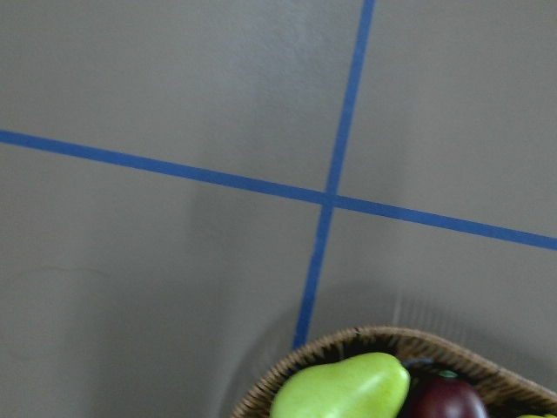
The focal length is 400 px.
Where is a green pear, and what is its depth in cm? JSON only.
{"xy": [364, 385], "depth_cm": 24.6}
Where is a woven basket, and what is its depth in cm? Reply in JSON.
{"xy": [509, 395], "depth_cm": 27.5}
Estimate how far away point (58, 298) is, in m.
0.286
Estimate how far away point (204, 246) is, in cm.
30.4
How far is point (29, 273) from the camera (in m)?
0.284
